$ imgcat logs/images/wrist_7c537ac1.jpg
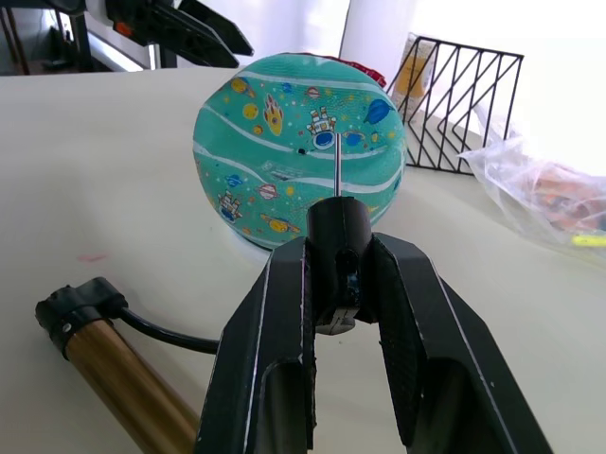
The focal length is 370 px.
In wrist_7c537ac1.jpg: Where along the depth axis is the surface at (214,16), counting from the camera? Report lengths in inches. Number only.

13.4

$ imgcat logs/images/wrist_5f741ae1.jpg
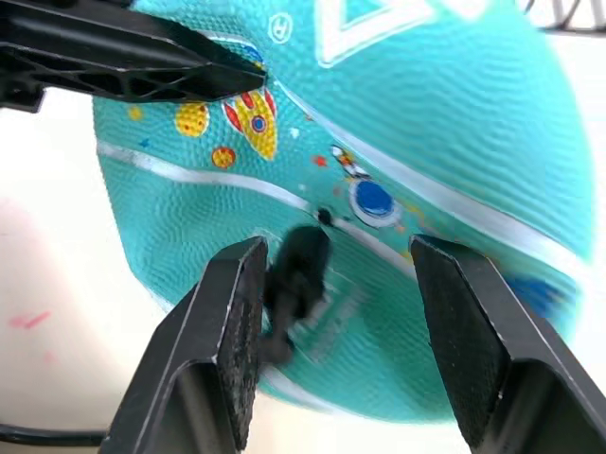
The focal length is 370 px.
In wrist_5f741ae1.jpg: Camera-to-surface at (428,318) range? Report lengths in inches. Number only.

3.2

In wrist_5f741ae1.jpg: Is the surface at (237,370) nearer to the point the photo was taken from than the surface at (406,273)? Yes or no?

Yes

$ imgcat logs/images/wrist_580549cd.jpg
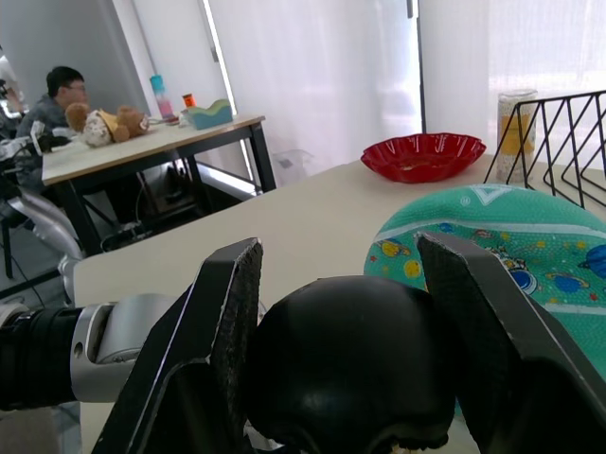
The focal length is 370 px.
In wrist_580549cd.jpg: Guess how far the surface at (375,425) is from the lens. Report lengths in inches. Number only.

2.4

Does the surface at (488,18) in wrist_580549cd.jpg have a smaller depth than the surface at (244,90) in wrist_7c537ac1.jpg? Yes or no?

No

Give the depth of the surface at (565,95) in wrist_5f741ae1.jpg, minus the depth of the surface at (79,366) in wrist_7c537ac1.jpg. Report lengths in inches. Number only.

-4.9

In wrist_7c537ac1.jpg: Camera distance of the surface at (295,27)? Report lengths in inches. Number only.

41.1

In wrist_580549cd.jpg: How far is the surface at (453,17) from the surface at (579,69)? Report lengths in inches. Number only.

11.6

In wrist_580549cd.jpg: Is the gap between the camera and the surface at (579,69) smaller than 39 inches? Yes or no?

Yes

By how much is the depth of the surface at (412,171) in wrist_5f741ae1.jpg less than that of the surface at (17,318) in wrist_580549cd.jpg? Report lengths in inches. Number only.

6.2

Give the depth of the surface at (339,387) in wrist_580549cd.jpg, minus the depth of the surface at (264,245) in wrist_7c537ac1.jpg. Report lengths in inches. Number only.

-9.5

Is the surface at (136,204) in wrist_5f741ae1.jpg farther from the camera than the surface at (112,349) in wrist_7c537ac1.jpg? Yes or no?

No

